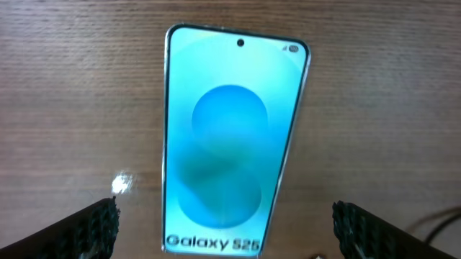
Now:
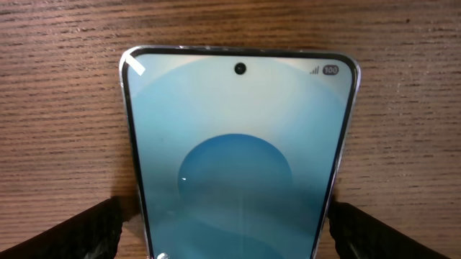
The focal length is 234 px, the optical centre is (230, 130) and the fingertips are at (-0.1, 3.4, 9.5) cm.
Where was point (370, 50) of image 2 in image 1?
[310, 34]
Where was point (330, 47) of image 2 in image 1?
[286, 31]
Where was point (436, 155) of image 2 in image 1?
[355, 108]
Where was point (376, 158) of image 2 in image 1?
[318, 109]
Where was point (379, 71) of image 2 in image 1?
[317, 48]
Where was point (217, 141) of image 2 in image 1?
[222, 89]
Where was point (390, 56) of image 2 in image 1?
[322, 39]
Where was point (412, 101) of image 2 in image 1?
[338, 70]
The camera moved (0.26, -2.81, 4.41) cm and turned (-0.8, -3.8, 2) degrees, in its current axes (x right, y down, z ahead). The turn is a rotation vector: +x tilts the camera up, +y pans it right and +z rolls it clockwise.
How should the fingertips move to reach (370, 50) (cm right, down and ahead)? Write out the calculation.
Match in image 1: (310, 34)
Lens distortion: small
With the camera's turn undone = (310, 34) rotated by (0.8, 3.8, -2) degrees = (325, 25)
Disparity in x = 325 - 370 = -45 px
Pixels from centre = 325 - 230 = 95 px
Depth = (focal length * move right - pixels from centre * move ahead) / disparity = (234 * 0.26 - 95 * 4.41) / (-45) = (60.84 - 418.95) / (-45) = -358.11 / (-45) = 8.0 cm
Right of the camera = (x - centre x) * depth / focal length = (370 - 230) * 8.0 / 234 = 4.8 cm
Down from the camera = (y - centre y) * depth / focal length = (50 - 130) * 8.0 / 234 = -2.7 cm
From the fingertips = (right, down, depth) - fingertips = (4.8, -2.7, 8.0) - (-0.1, 3.4, 9.5) = (4.9, -6.1, -1.5) cm
If I closed now, would that point be between the fingertips? no
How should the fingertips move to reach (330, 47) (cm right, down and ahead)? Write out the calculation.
Match in image 1: (286, 31)
Lens distortion: small
With the camera's turn undone = (286, 31) rotated by (0.8, 3.8, -2) degrees = (299, 23)
Disparity in x = 299 - 330 = -31 px
Pixels from centre = 299 - 230 = 69 px
Depth = (focal length * move right - pixels from centre * move ahead) / disparity = (234 * 0.26 - 69 * 4.41) / (-31) = (60.84 - 304.29) / (-31) = -243.45 / (-31) = 7.9 cm
Right of the camera = (x - centre x) * depth / focal length = (330 - 230) * 7.9 / 234 = 3.4 cm
Down from the camera = (y - centre y) * depth / focal length = (47 - 130) * 7.9 / 234 = -2.8 cm
From the fingertips = (right, down, depth) - fingertips = (3.4, -2.8, 7.9) - (-0.1, 3.4, 9.5) = (3.5, -6.2, -1.6) cm
If I closed now, would that point be between the fingertips? no
